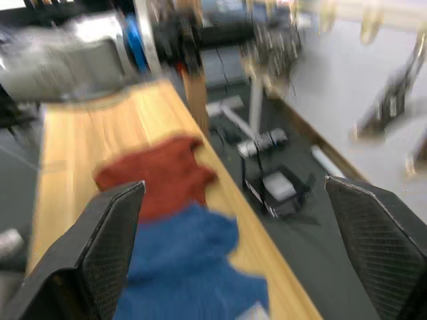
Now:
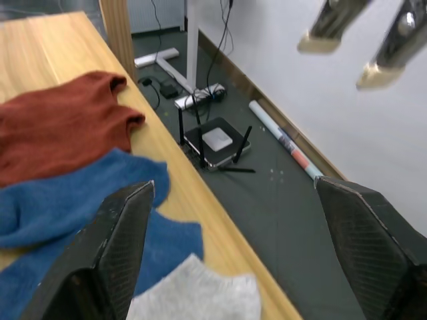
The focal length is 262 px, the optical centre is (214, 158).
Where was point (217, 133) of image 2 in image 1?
[278, 178]
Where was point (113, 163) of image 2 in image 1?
[192, 215]
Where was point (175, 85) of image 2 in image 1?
[238, 132]
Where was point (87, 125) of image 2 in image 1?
[172, 181]
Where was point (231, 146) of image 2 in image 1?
[293, 193]
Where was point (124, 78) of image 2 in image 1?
[201, 139]
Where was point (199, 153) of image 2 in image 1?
[260, 199]
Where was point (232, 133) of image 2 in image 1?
[294, 180]
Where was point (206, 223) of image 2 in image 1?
[272, 278]
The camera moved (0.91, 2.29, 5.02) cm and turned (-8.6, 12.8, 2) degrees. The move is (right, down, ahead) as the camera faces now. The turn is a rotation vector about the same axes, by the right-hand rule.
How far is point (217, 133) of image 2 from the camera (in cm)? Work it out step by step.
In image 1: (278, 178)
Lens distortion: small
Without the rotation = (278, 178) rotated by (8.6, -12.8, -2) degrees = (218, 137)
Disparity in y = 137 - 133 = 4 px, too small to triangulate
Depth: about 116.0 cm
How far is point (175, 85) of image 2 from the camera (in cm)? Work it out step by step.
In image 1: (238, 132)
Lens distortion: small
Without the rotation = (238, 132) rotated by (8.6, -12.8, -2) degrees = (177, 91)
Disparity in y = 91 - 85 = 6 px, too small to triangulate
Depth: about 139.2 cm
